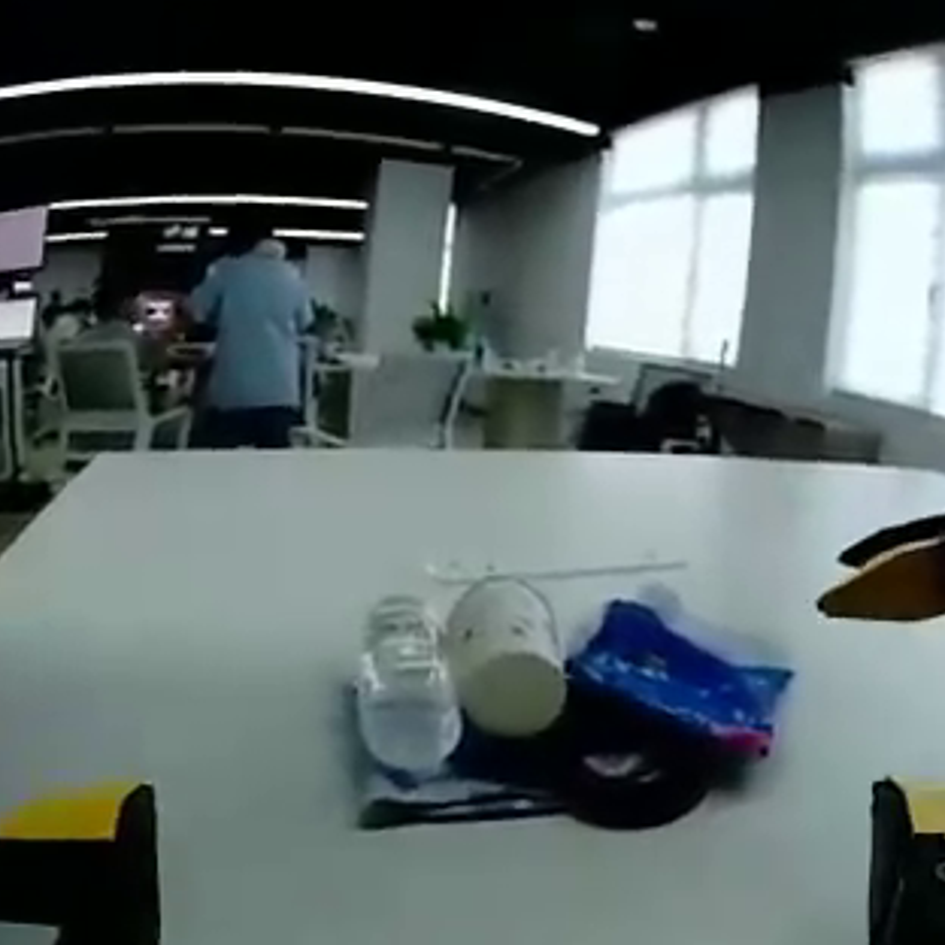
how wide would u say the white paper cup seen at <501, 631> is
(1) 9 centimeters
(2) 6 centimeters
2

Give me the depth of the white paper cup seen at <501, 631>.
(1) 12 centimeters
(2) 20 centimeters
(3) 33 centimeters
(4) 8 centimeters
3

